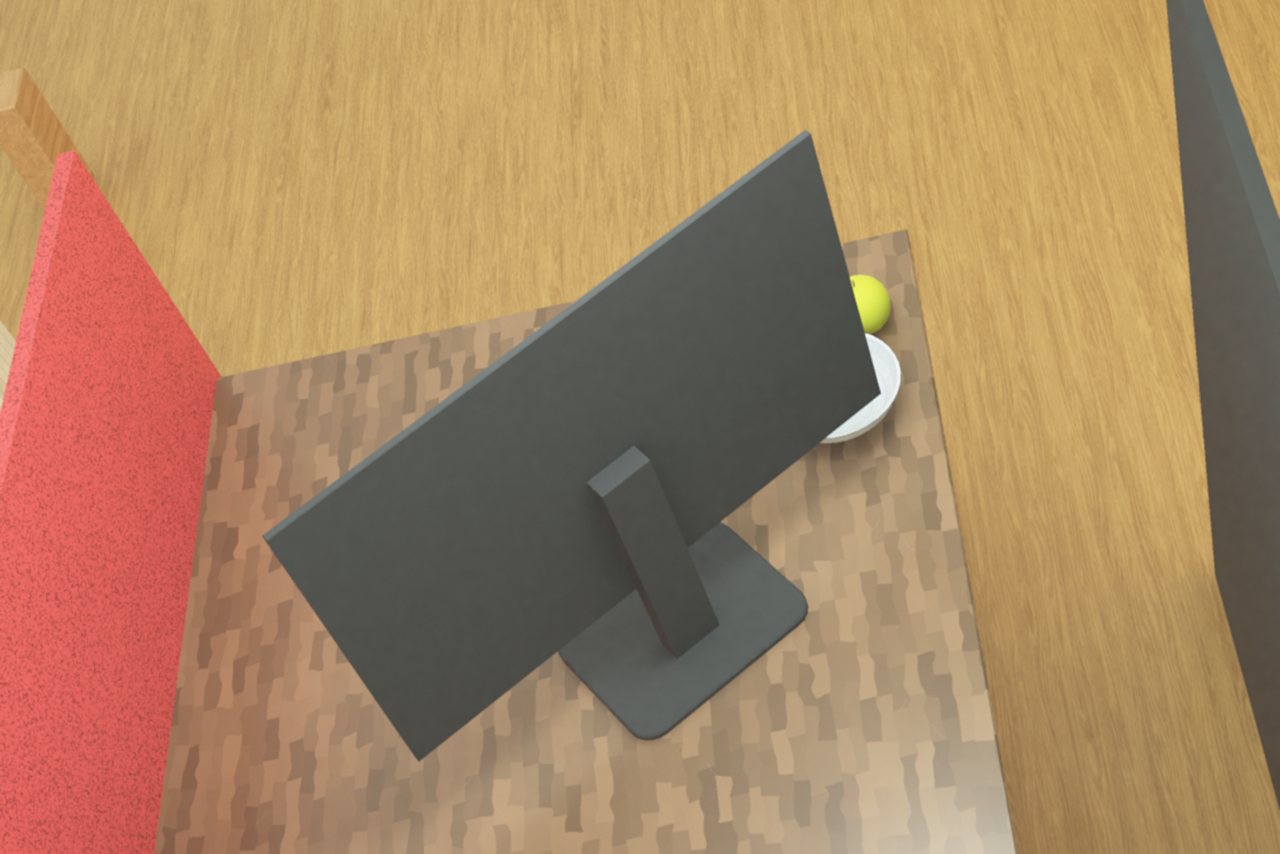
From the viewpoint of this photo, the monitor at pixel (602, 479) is 5.9 ft away.
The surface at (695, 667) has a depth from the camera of 6.5 ft.
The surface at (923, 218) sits 11.2 ft from the camera.
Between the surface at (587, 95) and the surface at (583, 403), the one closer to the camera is the surface at (583, 403).
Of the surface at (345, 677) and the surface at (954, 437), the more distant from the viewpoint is the surface at (954, 437).
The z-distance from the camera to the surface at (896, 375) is 6.9 ft.
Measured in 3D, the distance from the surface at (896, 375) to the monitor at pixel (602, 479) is 1.4 ft.
